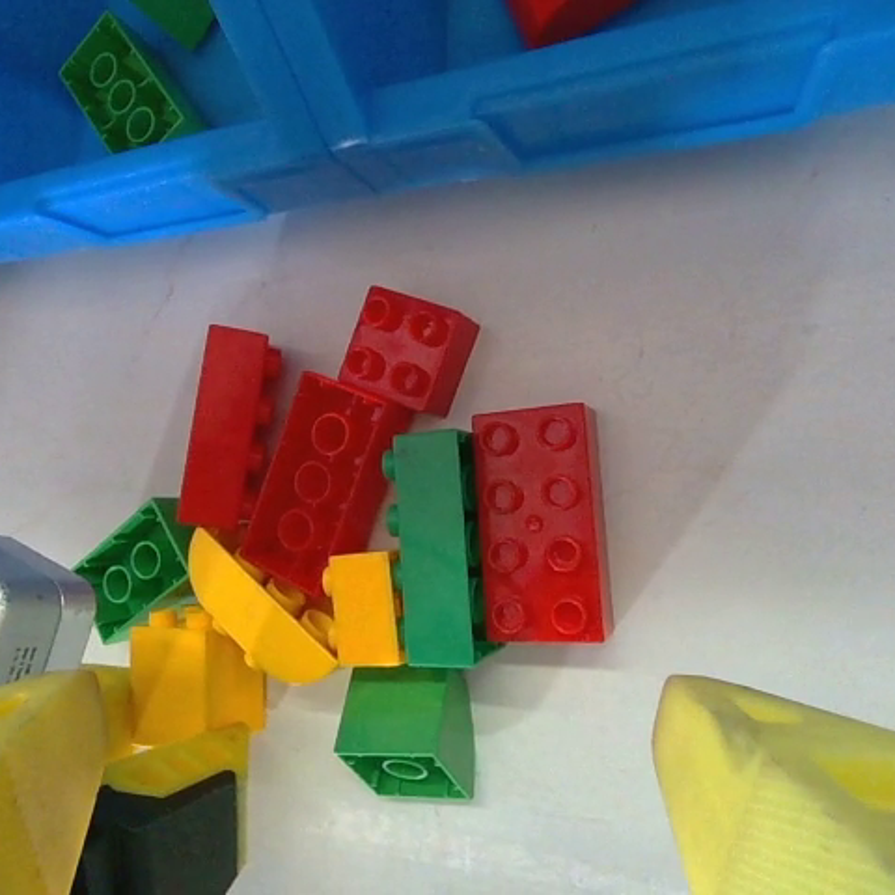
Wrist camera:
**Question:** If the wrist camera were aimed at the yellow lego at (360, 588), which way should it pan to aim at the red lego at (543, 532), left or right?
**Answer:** right

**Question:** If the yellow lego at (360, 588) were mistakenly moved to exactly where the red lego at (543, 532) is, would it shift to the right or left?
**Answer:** right

